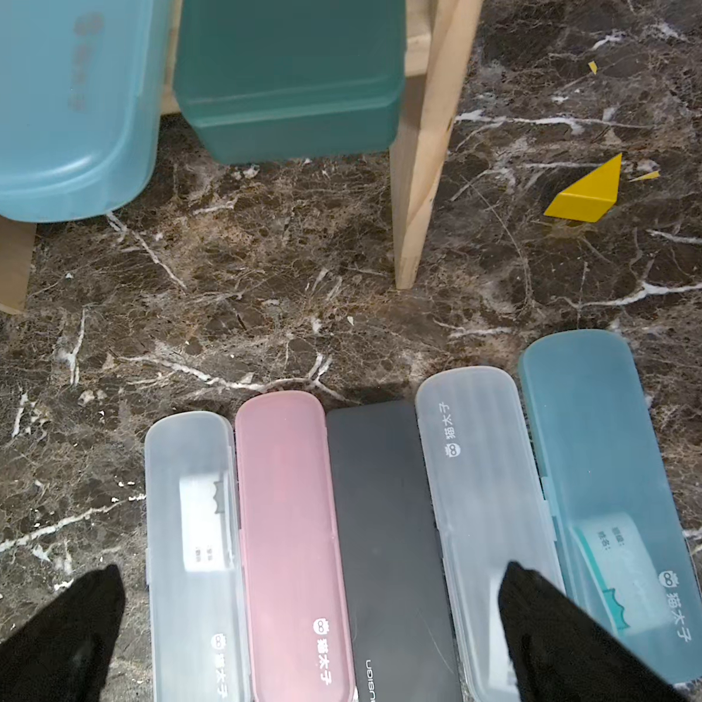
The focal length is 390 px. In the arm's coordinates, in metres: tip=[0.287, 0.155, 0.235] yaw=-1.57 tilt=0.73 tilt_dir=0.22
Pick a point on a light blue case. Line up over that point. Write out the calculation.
Light blue case: at (59, 91)
Going straight down, the gripper lands at: (362, 504)
Gap right in the picture ~ -0.085 m
Gap up in the picture ~ 0.141 m
Picture right, in the arm's axes = (cos(yaw), sin(yaw)) = (cos(-1.57), sin(-1.57)) = (0.001, -1.000)
Picture up, in the arm's axes = (-sin(yaw), cos(yaw)) = (1.000, 0.001)
Move = gap right * picture right + gap up * picture up = -0.085 * (0.001, -1.000) + 0.141 * (1.000, 0.001) = (0.141, 0.085) m
Goal = tip + move = (0.287, 0.155) + (0.141, 0.085) = (0.428, 0.240) m
Distance to move = sqrt(0.141**2 + 0.085**2) = 0.165 m
Lined up already (within 0.02 m)? 0.165 >= 0.02, so no
